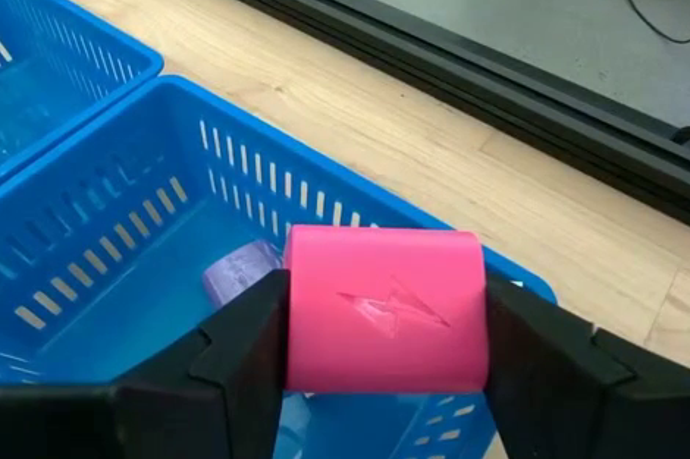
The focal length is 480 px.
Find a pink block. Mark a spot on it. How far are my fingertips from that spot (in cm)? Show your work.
Where the fingertips would meet: at (378, 289), depth ≈ 10.9 cm
Pink block: at (385, 283), depth ≈ 9.6 cm
Ahead = object depth - fingertip depth = 9.6 - 10.9 = -1.3 cm
Right of the fingertips ≈ 0.0 cm
Down from the fingertips ≈ -0.3 cm
Distance = √(ahead² + right² + down²) = √((-1.3)² + 0.0² + (-0.3)²) = 1.3 cm
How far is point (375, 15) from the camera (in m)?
0.26
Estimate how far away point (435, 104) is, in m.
0.25
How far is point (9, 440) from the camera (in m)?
0.04
